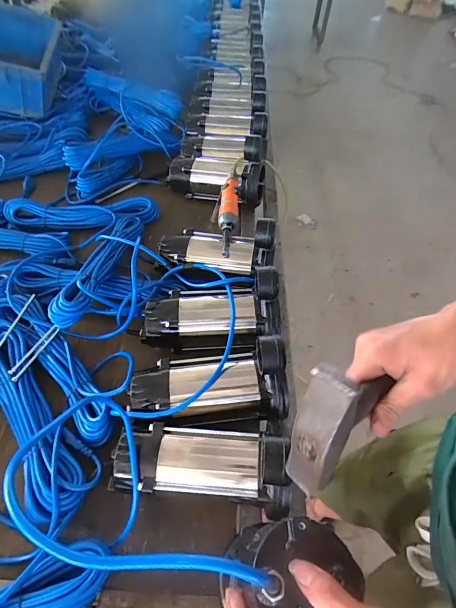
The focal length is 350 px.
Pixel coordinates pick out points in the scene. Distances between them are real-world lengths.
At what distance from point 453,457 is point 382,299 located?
59.12 inches

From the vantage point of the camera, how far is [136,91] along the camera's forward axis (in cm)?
107.8

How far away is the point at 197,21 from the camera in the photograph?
57.29 inches

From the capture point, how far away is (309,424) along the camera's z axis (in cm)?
26.0

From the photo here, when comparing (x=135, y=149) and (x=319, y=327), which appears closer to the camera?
(x=135, y=149)

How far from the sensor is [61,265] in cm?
75.1

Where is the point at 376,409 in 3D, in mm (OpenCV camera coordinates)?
(128, 91, 306)

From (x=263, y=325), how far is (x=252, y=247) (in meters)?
0.18

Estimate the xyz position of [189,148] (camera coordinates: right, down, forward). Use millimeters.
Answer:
(-101, -412, 935)

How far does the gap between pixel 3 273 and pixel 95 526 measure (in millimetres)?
491

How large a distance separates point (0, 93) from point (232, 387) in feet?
3.67

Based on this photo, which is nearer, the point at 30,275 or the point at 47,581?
the point at 47,581

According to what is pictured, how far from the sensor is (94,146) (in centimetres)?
93.2

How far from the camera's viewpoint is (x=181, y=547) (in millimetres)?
482

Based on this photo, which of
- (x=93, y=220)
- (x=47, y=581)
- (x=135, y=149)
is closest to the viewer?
(x=47, y=581)

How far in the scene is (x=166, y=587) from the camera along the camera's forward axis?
1.490 ft

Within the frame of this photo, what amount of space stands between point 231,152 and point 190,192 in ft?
0.54

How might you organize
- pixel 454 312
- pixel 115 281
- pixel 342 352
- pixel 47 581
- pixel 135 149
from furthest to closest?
pixel 342 352 → pixel 135 149 → pixel 115 281 → pixel 47 581 → pixel 454 312

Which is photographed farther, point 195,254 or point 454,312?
point 195,254

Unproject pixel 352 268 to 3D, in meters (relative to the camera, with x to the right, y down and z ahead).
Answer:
(0.662, -0.185, 1.882)

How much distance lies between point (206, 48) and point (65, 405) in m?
1.45

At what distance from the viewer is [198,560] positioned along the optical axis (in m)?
0.23

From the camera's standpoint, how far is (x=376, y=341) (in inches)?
12.35
